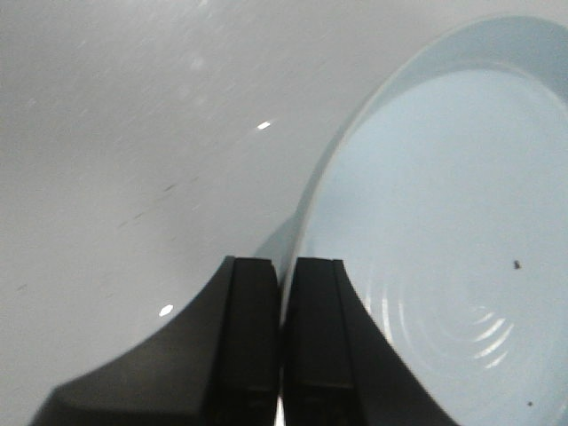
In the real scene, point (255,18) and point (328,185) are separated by 4 inches, point to point.
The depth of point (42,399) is 7 inches.
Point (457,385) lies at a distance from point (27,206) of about 7 inches.
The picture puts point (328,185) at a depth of 6 inches.
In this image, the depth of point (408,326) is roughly 6 inches.
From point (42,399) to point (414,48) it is 10 inches.
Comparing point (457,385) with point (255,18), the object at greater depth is point (255,18).
